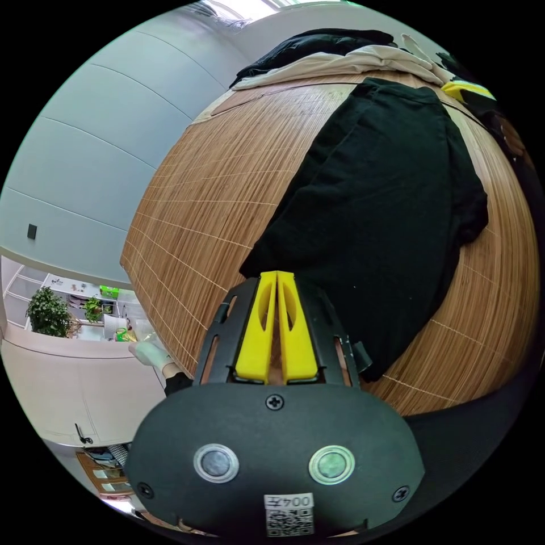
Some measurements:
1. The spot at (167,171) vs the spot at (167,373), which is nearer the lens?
spot at (167,373)
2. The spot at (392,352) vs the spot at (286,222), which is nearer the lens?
spot at (392,352)
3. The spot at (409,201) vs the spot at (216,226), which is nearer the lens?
spot at (409,201)
